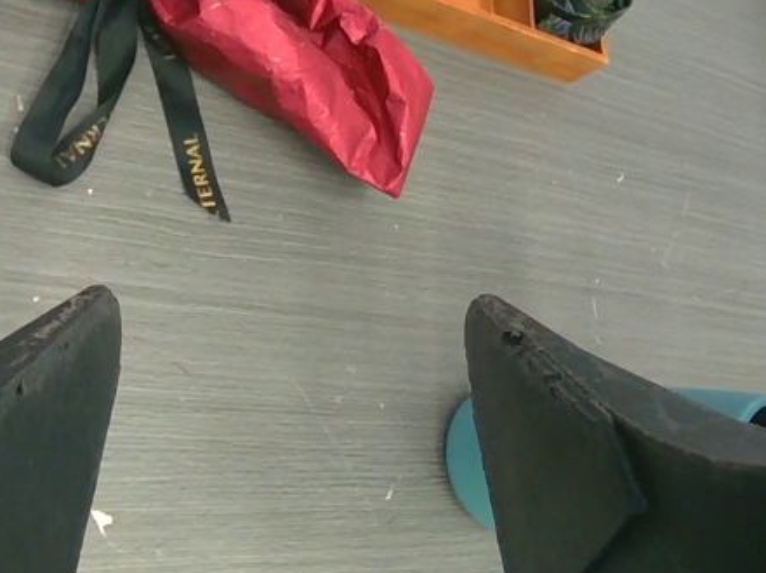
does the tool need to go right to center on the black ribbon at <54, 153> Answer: No.
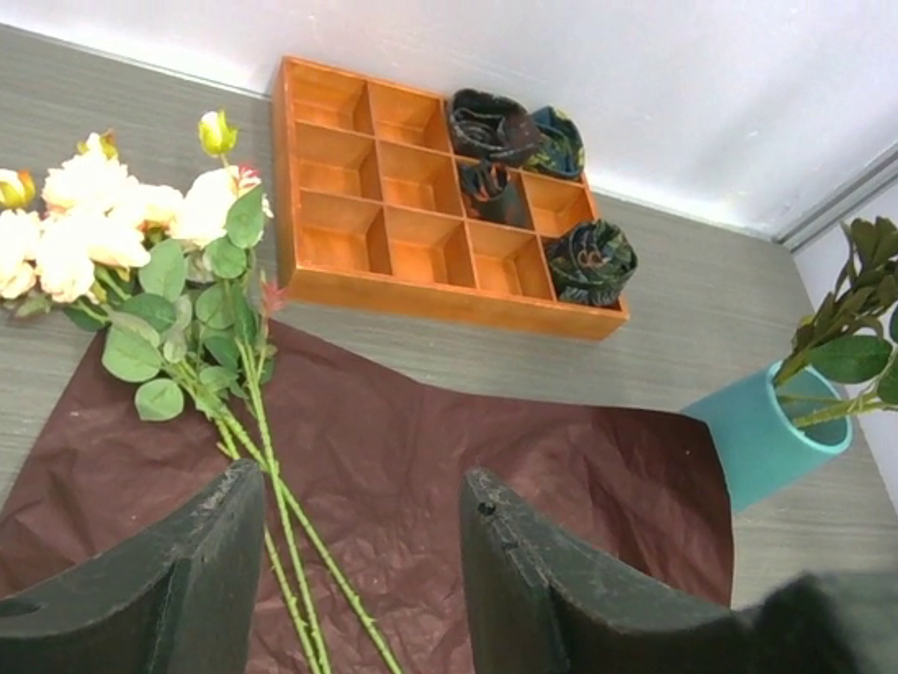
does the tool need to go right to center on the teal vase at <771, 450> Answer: Yes.
